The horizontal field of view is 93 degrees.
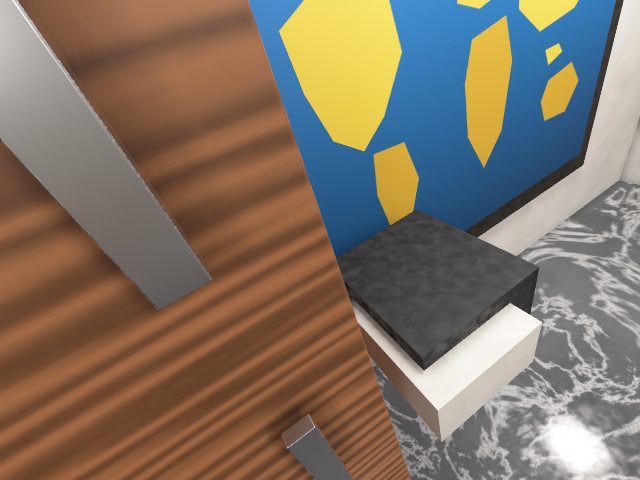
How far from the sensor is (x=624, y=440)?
152.0cm

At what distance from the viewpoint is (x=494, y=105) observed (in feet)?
5.270

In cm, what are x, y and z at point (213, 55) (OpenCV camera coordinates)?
(-7.0, -12.1, 20.0)

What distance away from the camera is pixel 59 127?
0.141m

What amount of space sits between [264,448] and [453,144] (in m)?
1.605

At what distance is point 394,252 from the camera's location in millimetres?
1215

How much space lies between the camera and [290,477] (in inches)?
18.91

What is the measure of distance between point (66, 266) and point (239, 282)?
0.126 meters

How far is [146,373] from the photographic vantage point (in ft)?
0.908

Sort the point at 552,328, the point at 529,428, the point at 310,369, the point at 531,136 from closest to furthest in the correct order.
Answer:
the point at 310,369 → the point at 529,428 → the point at 531,136 → the point at 552,328

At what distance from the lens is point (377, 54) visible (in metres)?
1.178

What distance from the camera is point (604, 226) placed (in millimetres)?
2574

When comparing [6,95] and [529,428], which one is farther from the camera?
[529,428]

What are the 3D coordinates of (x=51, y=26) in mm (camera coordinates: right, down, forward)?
(-142, -113, 161)

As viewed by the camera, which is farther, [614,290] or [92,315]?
[614,290]

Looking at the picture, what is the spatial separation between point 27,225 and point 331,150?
1.151 meters

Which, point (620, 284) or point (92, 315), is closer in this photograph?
point (92, 315)

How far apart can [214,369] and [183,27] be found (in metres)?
0.294

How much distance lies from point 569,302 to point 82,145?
109.82 inches

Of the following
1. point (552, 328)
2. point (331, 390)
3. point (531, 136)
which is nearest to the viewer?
point (331, 390)

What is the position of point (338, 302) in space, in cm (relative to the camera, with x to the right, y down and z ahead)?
(2.2, 7.4, 36.0)

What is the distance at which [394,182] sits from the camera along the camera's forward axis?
4.918ft

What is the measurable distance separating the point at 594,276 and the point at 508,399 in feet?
4.016
